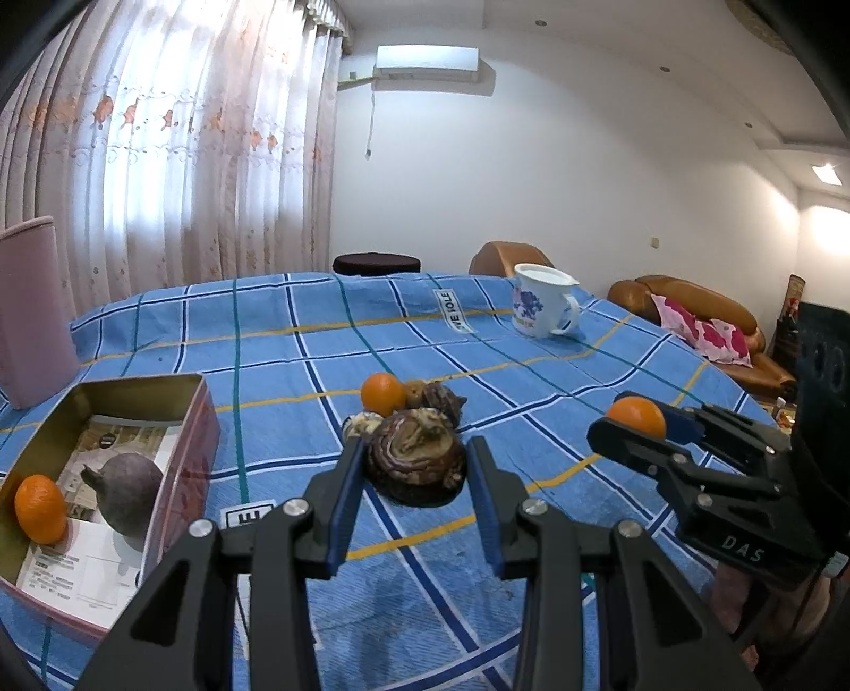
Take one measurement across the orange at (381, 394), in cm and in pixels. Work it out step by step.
Physical span ≈ 3.5 cm
Edges: (362, 402), (403, 386)
Span in the image = √((403 - 362)² + (402 - 386)²) = 44 px
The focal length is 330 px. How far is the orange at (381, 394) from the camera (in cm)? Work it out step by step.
Depth = focal length × physical span / span in the image = 330 × 3.5 / 44 = 26.2 cm
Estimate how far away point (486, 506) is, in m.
0.08
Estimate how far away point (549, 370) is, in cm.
36.4
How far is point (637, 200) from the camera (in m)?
2.08
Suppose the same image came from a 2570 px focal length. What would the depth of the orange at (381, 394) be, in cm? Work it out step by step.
Depth = focal length × physical span / span in the image = 2570 × 3.5 / 44 = 204.4 cm
